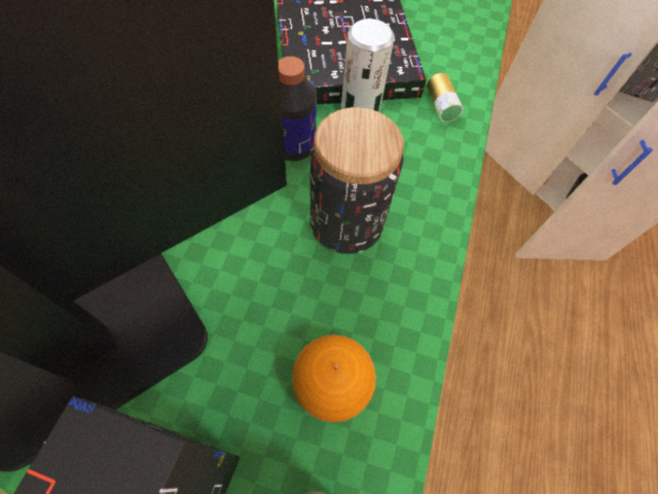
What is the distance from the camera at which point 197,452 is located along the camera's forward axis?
25.9 cm

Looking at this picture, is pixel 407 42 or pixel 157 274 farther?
pixel 407 42

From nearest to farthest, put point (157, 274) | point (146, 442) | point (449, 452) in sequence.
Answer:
point (146, 442), point (157, 274), point (449, 452)

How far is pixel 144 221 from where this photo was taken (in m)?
0.369

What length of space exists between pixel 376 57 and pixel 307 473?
1.450 ft

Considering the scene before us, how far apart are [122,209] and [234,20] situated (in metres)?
0.166

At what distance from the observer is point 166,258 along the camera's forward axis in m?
0.505

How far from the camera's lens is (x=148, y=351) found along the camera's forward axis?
1.463ft

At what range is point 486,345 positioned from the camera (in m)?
1.252

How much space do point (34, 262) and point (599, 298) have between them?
4.772ft

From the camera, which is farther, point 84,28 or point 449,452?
point 449,452

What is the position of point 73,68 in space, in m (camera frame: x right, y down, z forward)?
(-0.139, -0.097, 0.239)

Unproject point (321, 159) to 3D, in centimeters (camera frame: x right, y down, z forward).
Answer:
(-0.7, -7.9, 39.5)

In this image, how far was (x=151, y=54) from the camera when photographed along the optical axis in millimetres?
260

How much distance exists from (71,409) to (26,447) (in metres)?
0.242

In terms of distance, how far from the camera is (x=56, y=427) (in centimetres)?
22.6

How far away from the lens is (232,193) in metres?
0.415

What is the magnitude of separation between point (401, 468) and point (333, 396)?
0.359ft

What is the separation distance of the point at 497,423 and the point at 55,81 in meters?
1.222

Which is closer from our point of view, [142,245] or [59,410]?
[142,245]

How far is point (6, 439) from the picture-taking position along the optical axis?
0.403 m

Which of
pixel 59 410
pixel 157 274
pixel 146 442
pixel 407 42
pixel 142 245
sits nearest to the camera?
pixel 146 442

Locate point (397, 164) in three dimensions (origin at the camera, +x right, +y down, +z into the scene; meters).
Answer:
(0.062, -0.075, 0.401)
